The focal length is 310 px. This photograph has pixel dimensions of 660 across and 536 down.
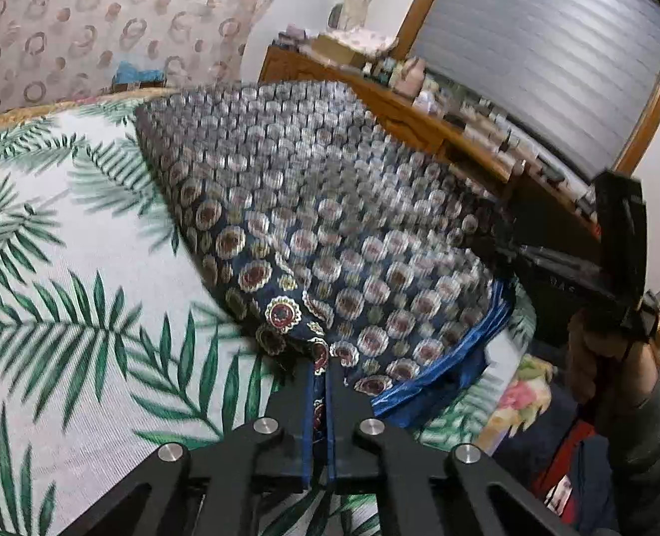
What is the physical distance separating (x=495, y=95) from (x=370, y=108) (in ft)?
2.286

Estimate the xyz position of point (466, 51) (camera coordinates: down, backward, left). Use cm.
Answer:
(-122.5, -128.7, -76.6)

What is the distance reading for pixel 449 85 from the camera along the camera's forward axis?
1.432 m

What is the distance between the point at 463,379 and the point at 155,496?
168mm

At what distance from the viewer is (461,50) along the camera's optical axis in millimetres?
1307

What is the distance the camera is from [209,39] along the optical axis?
1435 mm

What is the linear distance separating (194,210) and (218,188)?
0.020 m

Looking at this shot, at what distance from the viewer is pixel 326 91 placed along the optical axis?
0.345 meters

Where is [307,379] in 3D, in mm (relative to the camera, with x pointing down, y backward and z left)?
(37, -98, 7)

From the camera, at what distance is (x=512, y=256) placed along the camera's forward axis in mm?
230

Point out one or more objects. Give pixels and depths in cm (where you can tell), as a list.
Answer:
- dark grey sleeve (652,455)
- navy patterned garment (308,205): 20.7 cm
- palm-leaf bedsheet (53,265)

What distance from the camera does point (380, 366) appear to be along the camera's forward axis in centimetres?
13.3

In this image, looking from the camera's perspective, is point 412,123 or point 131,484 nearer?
point 131,484

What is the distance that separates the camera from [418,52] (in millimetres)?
1501

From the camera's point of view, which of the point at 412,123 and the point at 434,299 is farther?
the point at 412,123

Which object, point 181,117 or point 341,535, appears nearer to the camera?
point 341,535

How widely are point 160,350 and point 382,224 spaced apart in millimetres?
160

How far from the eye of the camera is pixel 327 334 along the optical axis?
140 millimetres
